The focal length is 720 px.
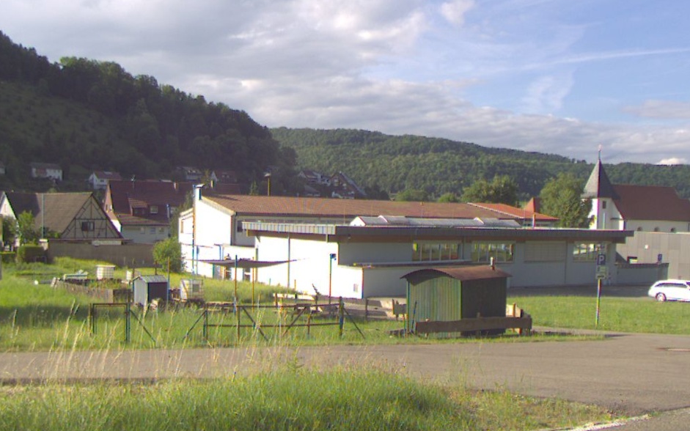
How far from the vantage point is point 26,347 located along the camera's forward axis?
14.4m

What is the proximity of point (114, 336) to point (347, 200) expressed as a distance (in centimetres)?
6138

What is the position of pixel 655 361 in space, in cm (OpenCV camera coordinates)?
(472, 219, 1171)

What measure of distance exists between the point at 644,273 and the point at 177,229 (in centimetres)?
4722

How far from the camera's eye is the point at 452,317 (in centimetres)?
2042

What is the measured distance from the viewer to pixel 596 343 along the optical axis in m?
15.6

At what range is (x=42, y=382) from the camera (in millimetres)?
10980

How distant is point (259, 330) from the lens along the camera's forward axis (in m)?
19.3

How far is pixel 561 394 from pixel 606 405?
26.3 inches

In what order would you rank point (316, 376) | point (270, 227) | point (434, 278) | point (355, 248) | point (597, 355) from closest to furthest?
1. point (316, 376)
2. point (597, 355)
3. point (434, 278)
4. point (355, 248)
5. point (270, 227)

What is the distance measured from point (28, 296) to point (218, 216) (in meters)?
36.4

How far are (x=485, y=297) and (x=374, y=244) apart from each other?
32214 millimetres

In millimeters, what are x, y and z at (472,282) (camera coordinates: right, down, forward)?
(3614, 1895, 21485)

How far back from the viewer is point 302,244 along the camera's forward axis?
5597cm

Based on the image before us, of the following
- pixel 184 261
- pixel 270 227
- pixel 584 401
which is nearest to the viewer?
pixel 584 401

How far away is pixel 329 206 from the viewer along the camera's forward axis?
73.3 metres

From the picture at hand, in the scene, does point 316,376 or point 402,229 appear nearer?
point 316,376

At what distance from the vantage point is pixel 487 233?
200 feet

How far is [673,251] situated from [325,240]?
48021mm

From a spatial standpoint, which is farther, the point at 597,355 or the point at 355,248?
the point at 355,248

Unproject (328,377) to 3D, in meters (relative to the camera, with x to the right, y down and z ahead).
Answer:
(-0.16, 1.42, 6.56)

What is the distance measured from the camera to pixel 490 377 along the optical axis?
363 inches
